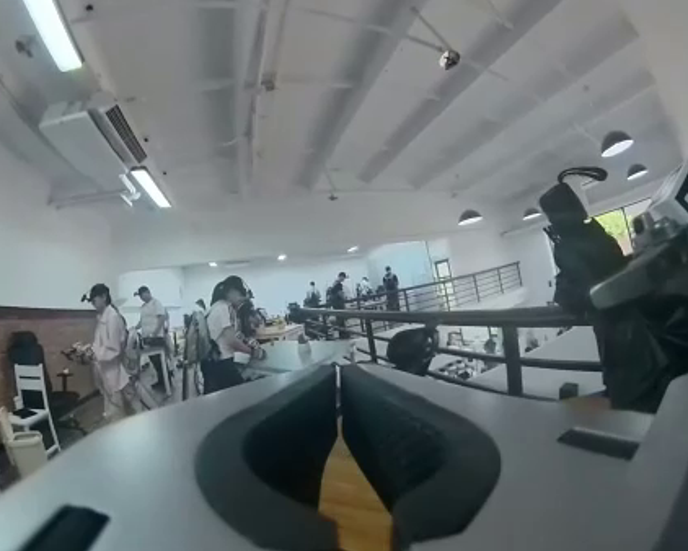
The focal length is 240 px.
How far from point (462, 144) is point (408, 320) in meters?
4.239

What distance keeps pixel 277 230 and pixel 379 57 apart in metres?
3.434

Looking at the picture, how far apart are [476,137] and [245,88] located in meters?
4.096

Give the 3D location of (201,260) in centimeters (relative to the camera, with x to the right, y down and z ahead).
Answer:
(-263.3, -24.1, 414.2)

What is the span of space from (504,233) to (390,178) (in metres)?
3.878

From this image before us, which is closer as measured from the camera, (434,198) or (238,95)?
(238,95)

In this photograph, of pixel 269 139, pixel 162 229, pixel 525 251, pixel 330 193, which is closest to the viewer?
pixel 269 139

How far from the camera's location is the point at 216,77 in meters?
1.747

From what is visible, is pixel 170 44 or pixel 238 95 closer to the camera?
pixel 170 44

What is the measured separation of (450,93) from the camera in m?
2.700

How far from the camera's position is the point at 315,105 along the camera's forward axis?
260.6cm

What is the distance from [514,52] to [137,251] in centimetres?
655.5

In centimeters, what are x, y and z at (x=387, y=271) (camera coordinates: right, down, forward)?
(95.5, -8.3, 540.6)

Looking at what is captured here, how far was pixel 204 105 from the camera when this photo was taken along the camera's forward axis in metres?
2.047

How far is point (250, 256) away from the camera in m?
4.463

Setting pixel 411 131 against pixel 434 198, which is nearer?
pixel 411 131

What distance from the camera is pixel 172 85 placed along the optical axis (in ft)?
5.358

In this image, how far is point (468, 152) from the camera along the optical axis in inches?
163.66

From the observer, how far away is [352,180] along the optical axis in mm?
4989

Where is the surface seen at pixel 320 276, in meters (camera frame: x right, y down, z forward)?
(-0.509, 0.022, 5.293)

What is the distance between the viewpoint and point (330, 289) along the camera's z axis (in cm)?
534.2

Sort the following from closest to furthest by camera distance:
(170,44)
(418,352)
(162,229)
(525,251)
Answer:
(418,352)
(170,44)
(162,229)
(525,251)

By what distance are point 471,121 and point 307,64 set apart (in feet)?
10.001
